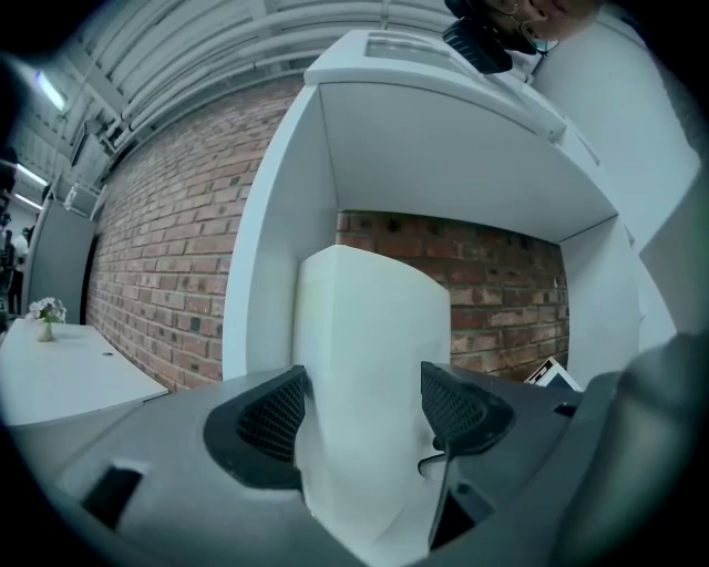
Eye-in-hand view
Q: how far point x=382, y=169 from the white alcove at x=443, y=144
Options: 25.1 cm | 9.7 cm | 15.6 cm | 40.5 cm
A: 9.7 cm
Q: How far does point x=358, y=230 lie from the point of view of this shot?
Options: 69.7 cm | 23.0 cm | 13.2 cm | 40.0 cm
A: 40.0 cm
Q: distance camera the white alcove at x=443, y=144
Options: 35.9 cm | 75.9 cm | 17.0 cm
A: 17.0 cm
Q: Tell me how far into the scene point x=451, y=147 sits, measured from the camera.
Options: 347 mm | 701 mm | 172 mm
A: 172 mm
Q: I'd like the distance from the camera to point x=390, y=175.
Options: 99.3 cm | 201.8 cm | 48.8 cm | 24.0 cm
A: 24.0 cm
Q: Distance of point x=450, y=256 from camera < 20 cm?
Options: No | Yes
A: No
